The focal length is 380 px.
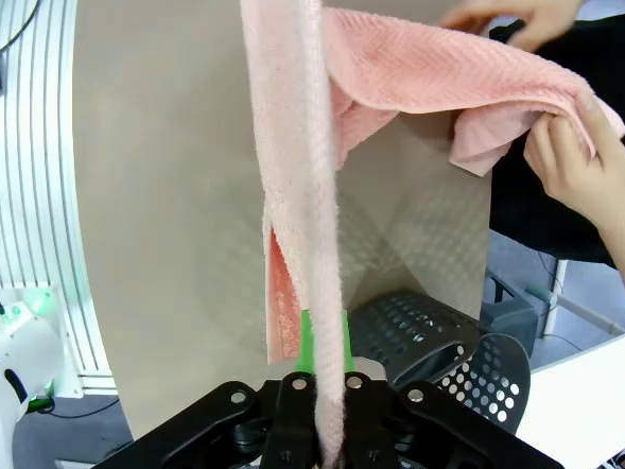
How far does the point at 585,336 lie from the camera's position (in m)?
1.788

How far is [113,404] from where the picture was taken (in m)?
1.473

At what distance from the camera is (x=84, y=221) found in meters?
0.451

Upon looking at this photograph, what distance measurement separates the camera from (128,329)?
0.493m

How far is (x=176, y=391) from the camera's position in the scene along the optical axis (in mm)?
528

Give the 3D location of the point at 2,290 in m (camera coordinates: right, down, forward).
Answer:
(-0.597, 0.107, 0.561)

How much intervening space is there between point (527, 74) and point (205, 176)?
384mm

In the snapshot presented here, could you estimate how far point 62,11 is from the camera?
0.484 metres

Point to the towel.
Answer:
(294, 187)

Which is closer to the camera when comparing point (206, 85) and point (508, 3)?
point (508, 3)

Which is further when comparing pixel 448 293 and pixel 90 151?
pixel 448 293

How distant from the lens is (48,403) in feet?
2.010

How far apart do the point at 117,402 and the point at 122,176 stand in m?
1.472

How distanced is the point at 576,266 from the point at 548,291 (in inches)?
13.23

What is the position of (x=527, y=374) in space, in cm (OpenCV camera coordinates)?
(27.5, 17.7, 41.3)

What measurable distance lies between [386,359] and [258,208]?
0.809 feet

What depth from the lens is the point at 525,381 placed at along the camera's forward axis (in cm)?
42.0
